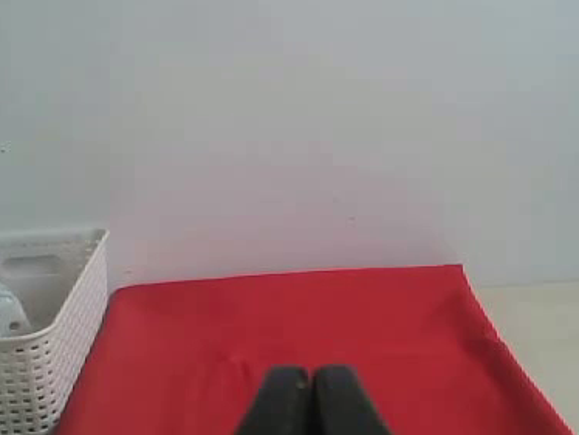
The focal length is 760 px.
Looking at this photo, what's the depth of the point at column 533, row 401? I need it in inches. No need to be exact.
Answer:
About 20 inches.
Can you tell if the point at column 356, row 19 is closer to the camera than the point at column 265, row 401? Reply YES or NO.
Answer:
NO
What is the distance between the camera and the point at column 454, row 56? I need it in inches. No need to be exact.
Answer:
That's 26 inches.
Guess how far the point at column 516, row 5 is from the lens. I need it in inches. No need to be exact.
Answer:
Estimated at 25 inches.
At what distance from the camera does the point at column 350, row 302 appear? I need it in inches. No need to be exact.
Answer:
Around 26 inches.
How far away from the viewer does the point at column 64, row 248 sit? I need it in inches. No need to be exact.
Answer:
It's 27 inches away.
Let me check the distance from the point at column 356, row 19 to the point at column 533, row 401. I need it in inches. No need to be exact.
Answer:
That's roughly 13 inches.
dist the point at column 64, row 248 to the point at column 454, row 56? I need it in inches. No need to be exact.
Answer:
Straight line: 15 inches.
